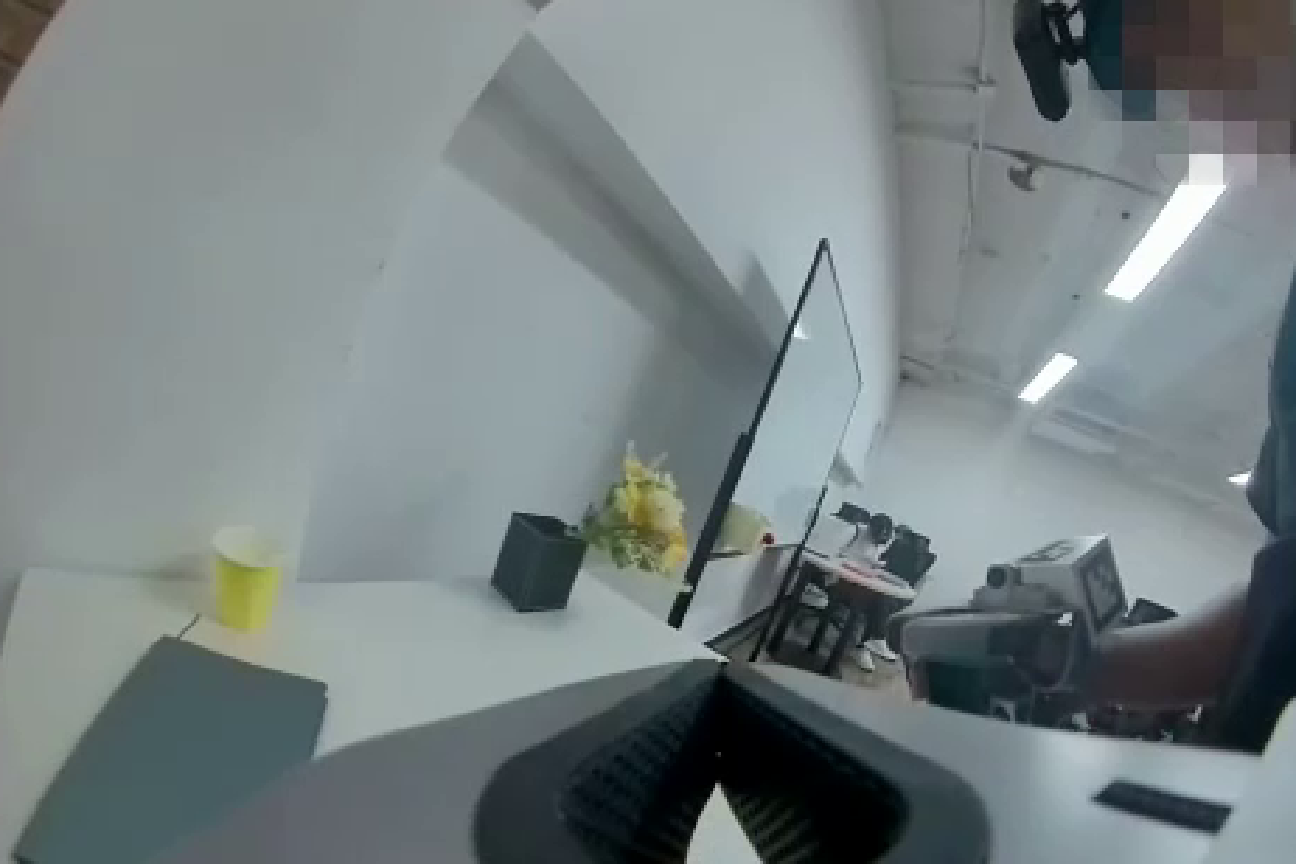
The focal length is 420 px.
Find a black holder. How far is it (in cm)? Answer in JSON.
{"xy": [542, 554], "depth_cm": 55.1}
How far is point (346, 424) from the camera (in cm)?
50.1
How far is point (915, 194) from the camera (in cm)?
235.0
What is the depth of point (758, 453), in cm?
110.8
